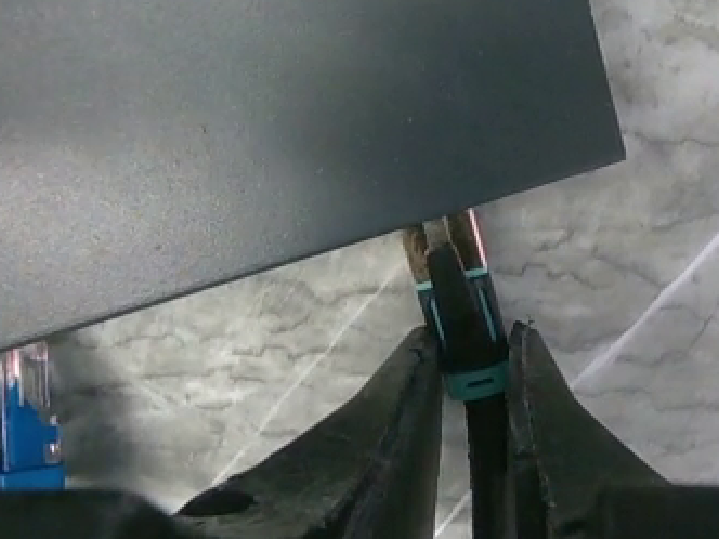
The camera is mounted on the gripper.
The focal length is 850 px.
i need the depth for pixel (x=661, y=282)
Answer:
about 14.6 centimeters
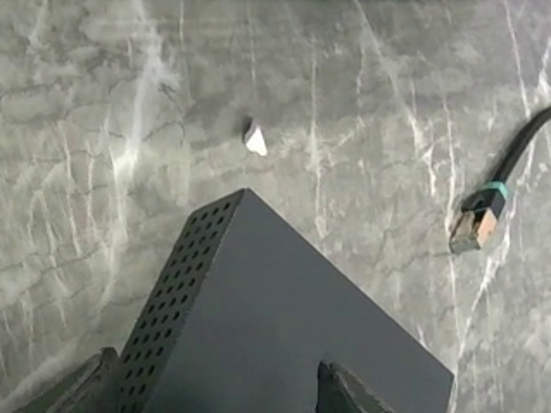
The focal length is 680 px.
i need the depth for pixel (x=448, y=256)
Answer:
about 28.2 centimeters
